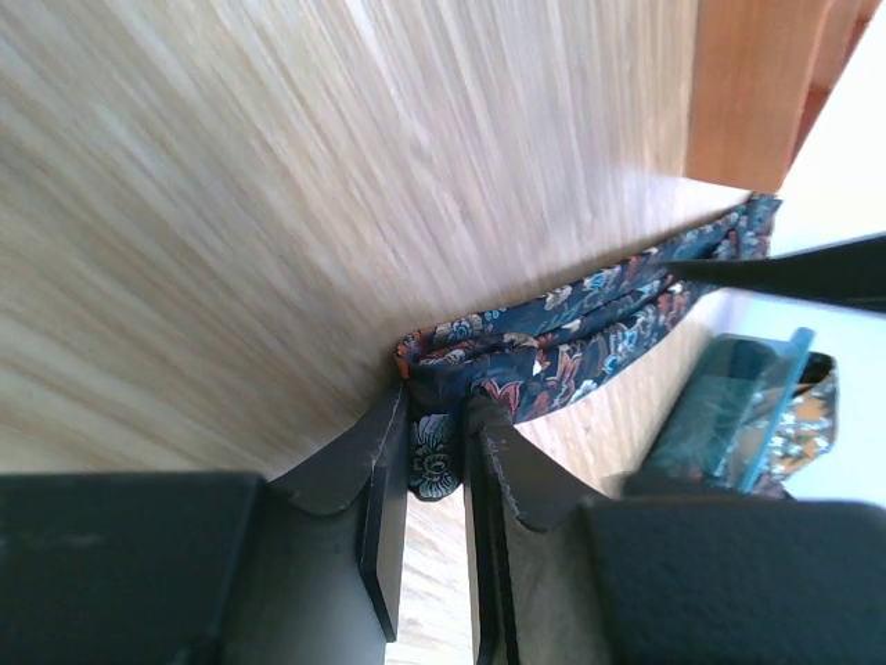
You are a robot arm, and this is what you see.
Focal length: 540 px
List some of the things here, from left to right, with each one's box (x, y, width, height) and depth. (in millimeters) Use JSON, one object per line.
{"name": "clear plastic container", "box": [642, 328, 172, 164], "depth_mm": 483}
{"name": "brown wooden box", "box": [685, 0, 194, 193], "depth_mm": 235}

